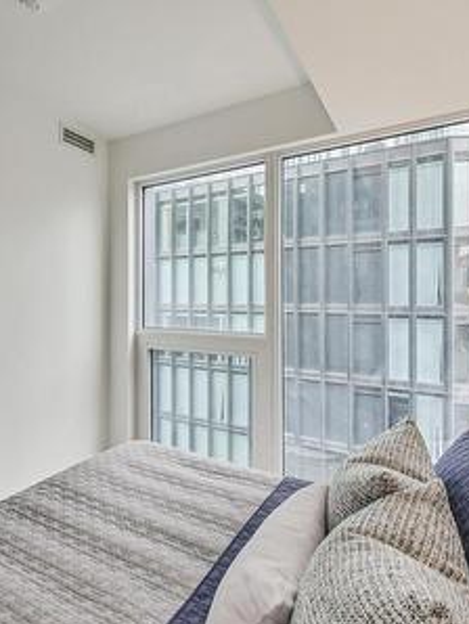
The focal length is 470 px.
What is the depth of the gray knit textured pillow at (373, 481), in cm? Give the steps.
Edges: (326, 503), (429, 452)
True size ≈ 28.1 cm
Apparent size = sqrt((429 - 326)^2 + (503 - 452)^2) = 115 px
Depth = focal length * true size / apparent size = 470 * 28.1 / 115 = 114.8 cm
